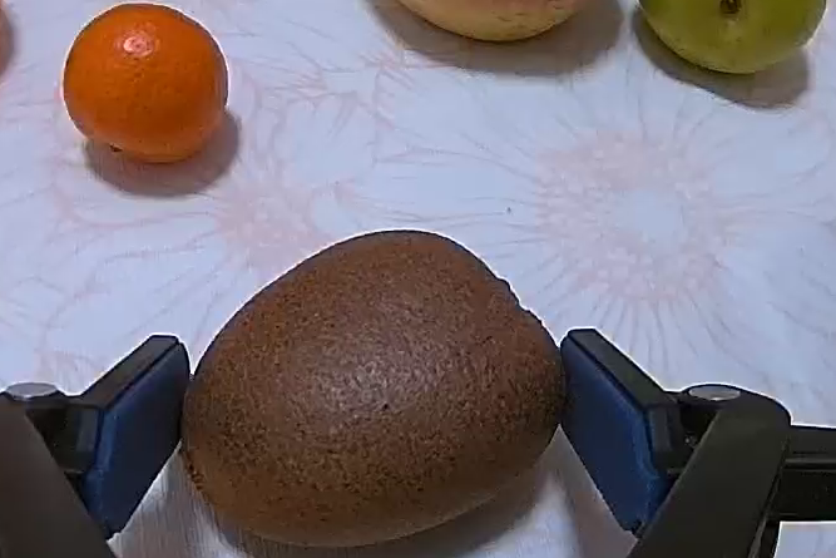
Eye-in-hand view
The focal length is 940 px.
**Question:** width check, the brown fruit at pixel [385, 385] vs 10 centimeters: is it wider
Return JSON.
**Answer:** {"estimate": false}

